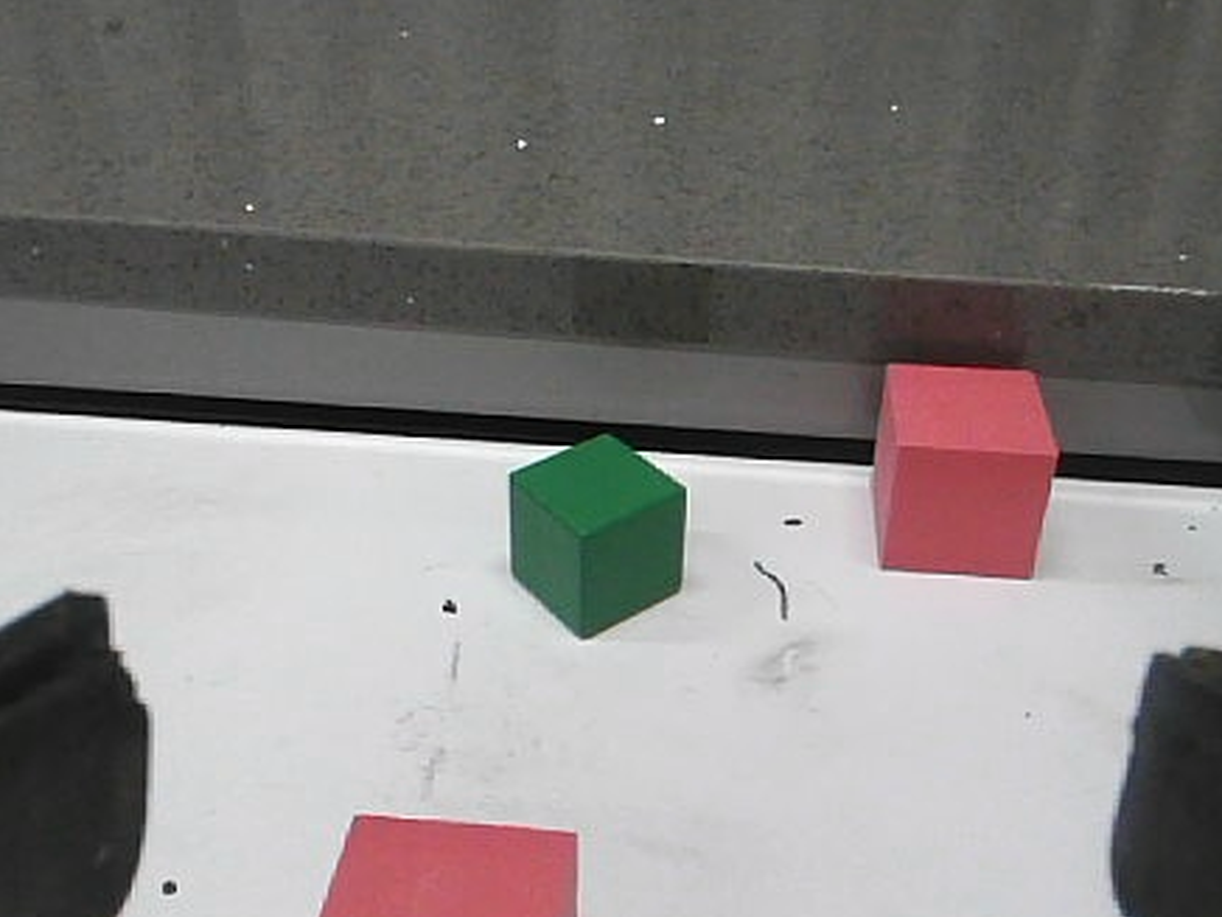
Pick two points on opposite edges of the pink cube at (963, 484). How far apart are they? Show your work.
Real size: about 8.0 cm
Endpoints: (957, 570), (972, 369)
Apparent size = sqrt((972 - 957)^2 + (570 - 369)^2) = 202 px
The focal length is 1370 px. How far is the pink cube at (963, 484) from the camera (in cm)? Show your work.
Depth = focal length * real size / apparent size = 1370 * 8.0 / 202 = 54.3 cm
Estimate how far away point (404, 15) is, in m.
0.803
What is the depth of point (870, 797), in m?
0.442
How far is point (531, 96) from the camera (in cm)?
70.2
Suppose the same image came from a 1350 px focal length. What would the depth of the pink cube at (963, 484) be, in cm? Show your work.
Depth = focal length * real size / apparent size = 1350 * 8.0 / 202 = 53.5 cm
